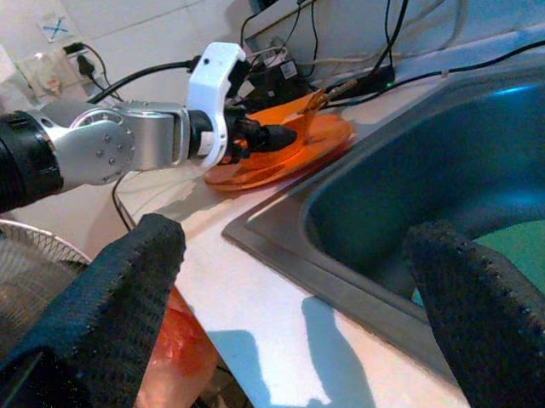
[request] is point [8, 79] further away than 1700 millimeters from cam
Yes or no?
[reply] no
[request] What's the depth to point [135, 112]? Reply in plain English.
[reply] Roughly 280 millimeters from the viewpoint.
[request] Which is further into the scene, point [185, 217] or point [208, 72]? Reply in plain English.
[reply] Point [185, 217] is the farther one.
[request] Which is closer to the camera if you compare point [495, 131] and point [138, 26]? Reply in plain English.
[reply] point [495, 131]
